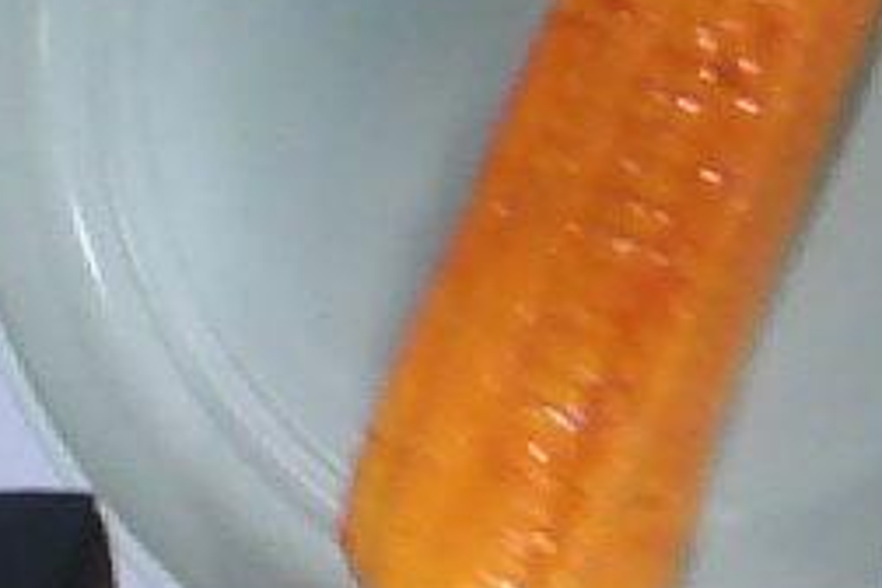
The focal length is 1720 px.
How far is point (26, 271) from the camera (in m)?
0.234
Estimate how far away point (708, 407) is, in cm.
20.4
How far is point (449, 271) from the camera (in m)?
0.201
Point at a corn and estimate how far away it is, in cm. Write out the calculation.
Location: (530, 467)
Edges: (507, 105), (800, 211)
Size in the image = sqrt((800 - 507)^2 + (211 - 105)^2) = 312 px
Real size ≈ 3.6 cm
Distance from the camera = focal length * real size / size in the image = 1720 * 3.6 / 312 = 19.8 cm
